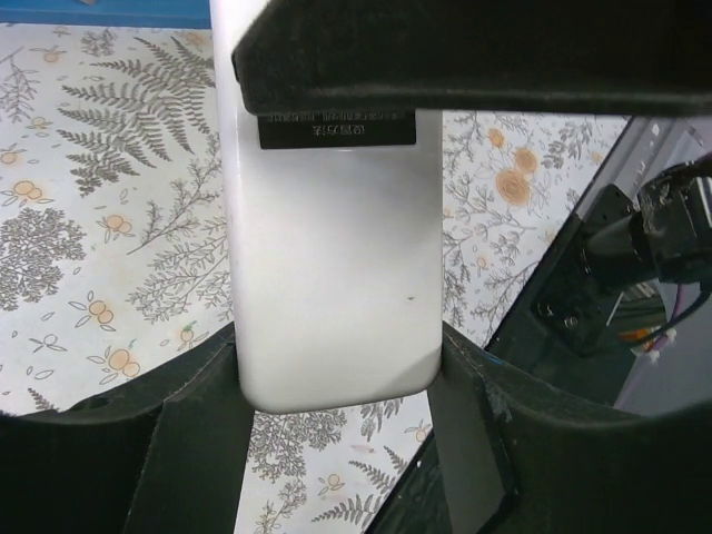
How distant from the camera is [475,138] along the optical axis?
1.424 feet

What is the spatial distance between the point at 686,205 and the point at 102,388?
1.379 ft

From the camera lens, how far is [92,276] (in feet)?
0.931

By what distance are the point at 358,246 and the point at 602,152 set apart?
19.83 inches

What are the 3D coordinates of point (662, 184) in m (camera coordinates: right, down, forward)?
(0.243, -0.067, 0.332)

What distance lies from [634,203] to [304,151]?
516mm

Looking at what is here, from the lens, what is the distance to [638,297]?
441 mm

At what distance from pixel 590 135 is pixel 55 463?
22.66 inches

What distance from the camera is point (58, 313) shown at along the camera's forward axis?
0.889ft

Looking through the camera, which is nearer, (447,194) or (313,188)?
(313,188)

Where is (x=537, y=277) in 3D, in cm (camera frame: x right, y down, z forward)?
(17.8, 0.6, 40.7)

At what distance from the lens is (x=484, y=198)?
41.5 cm

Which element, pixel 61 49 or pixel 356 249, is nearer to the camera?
pixel 356 249

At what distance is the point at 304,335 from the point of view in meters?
0.104

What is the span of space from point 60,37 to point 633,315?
0.559m

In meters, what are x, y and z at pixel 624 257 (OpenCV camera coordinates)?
(0.246, -0.012, 0.383)

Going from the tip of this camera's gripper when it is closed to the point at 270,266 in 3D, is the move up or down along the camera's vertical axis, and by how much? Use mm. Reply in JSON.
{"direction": "up", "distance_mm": 19}

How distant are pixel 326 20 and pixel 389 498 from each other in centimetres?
31.0

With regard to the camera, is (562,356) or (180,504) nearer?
(180,504)

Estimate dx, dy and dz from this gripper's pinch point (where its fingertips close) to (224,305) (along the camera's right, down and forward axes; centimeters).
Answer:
(-8.5, 0.6, 15.6)

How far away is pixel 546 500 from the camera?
0.061m

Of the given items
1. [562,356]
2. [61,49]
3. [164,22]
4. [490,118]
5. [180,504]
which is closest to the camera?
[180,504]

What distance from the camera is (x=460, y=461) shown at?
0.098 metres

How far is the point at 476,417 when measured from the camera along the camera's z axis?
8.6cm

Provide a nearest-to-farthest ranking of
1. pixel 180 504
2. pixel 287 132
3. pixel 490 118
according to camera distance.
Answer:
pixel 180 504 → pixel 287 132 → pixel 490 118

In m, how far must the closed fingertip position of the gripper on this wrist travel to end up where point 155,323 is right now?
0.188

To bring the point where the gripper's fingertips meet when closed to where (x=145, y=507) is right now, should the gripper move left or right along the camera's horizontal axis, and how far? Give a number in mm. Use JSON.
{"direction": "left", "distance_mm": 29}
